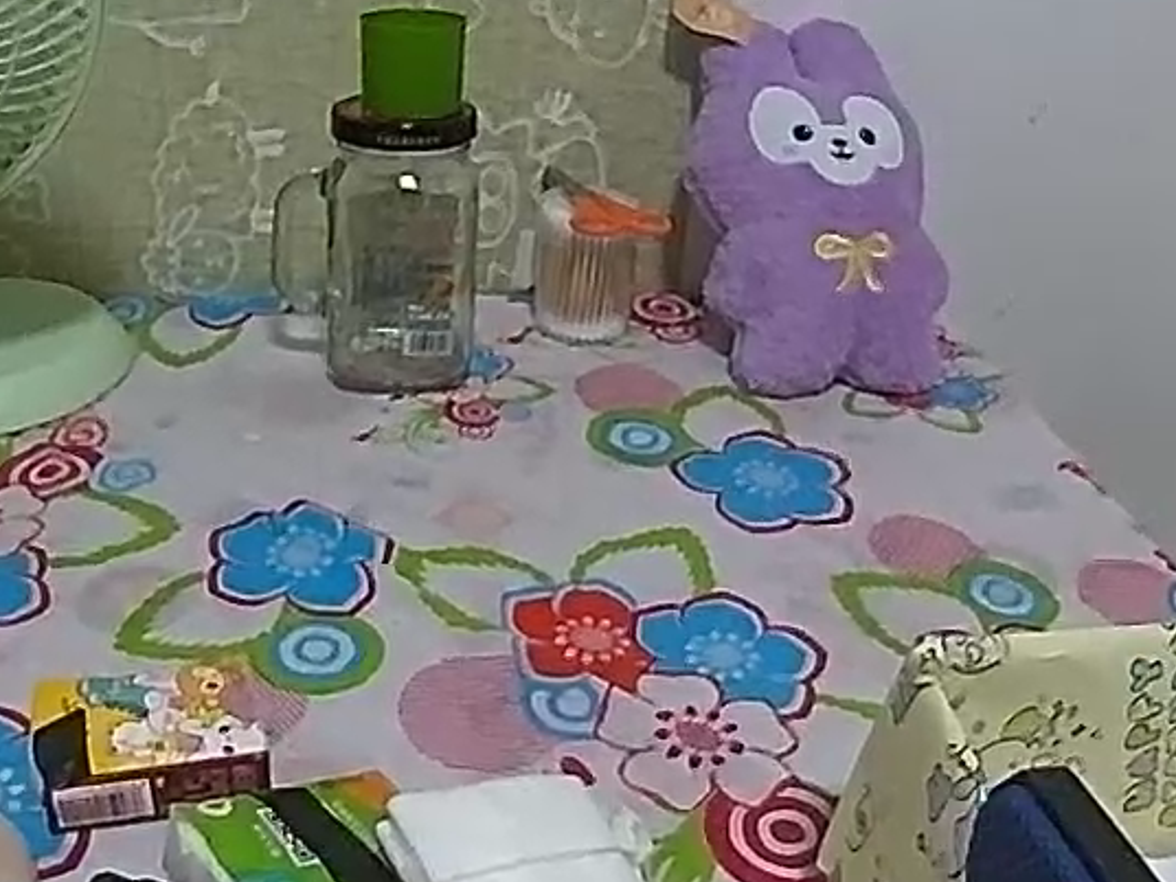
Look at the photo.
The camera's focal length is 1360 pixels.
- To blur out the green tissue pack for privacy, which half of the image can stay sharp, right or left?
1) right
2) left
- 1
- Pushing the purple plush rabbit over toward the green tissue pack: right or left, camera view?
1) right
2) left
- 2
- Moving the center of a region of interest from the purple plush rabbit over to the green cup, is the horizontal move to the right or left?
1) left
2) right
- 1
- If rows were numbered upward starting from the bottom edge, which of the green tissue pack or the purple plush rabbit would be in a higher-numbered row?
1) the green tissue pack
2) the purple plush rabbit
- 2
